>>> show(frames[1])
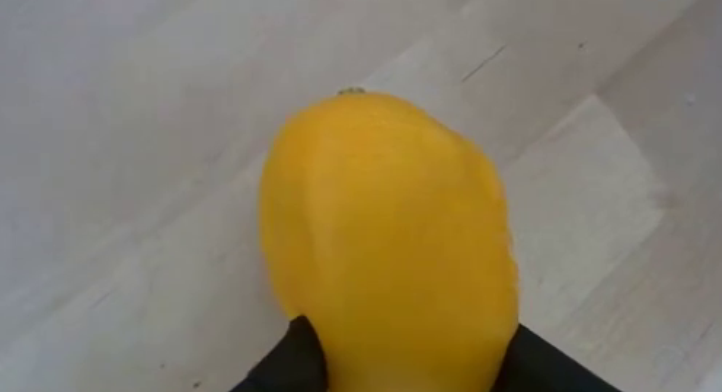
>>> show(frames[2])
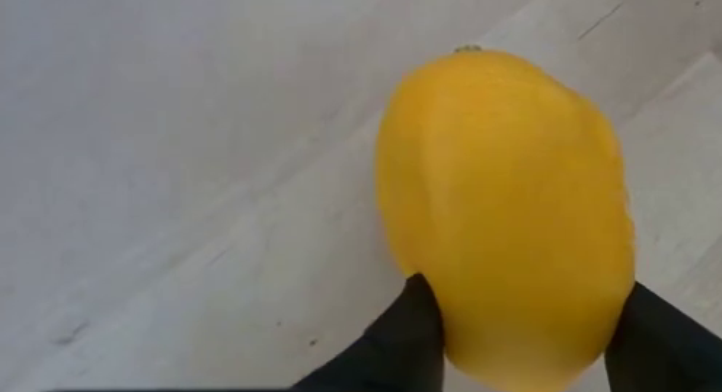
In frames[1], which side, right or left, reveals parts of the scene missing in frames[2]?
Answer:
Right.
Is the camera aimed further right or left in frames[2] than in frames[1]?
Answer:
Left.
